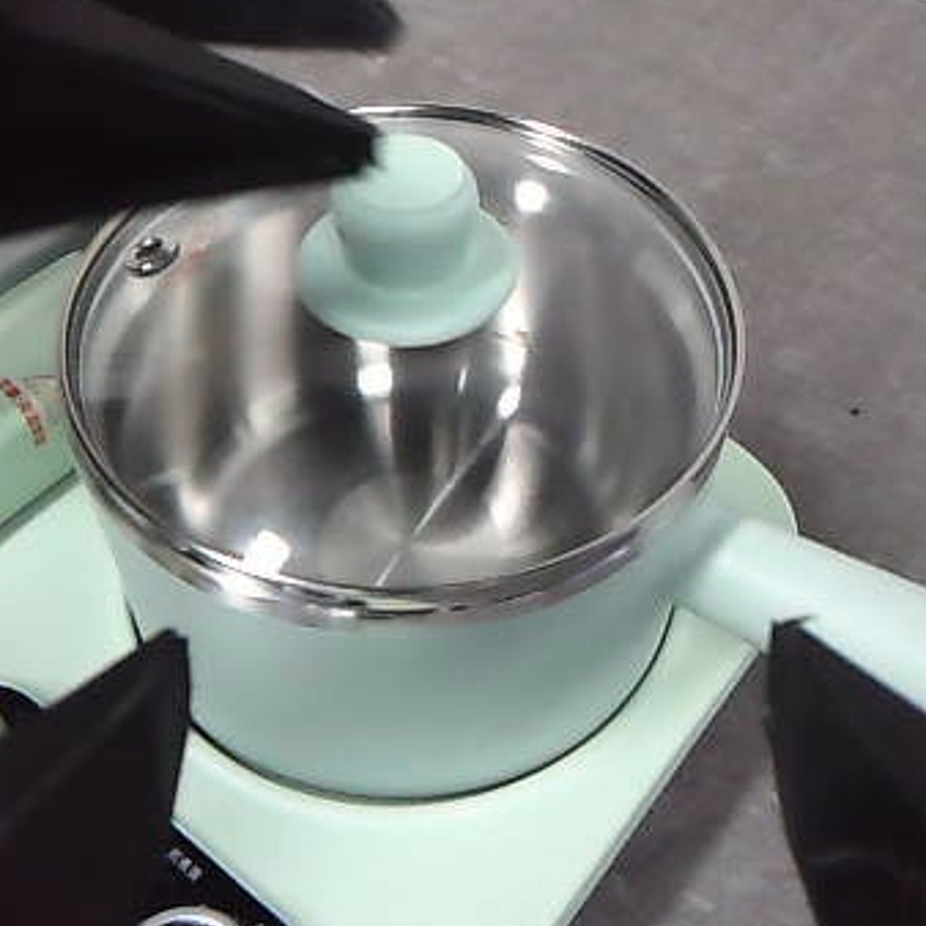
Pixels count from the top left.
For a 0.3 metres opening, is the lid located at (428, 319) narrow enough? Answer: yep
